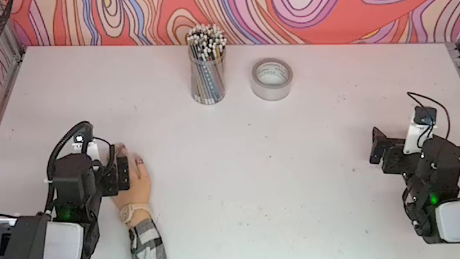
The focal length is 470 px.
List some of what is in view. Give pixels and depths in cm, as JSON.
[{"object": "metal pencil cup", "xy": [207, 46], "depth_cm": 98.5}]
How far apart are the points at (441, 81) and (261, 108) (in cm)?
45.6
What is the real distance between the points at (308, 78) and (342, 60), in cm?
11.6
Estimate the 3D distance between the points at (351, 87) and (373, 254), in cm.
41.2
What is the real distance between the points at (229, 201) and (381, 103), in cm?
44.8
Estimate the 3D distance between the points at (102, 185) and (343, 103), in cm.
59.3
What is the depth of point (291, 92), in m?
1.14
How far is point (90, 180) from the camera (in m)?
0.76
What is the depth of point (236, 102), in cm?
112.4
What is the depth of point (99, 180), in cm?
84.7
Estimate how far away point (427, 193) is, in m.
0.77
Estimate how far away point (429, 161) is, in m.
0.76
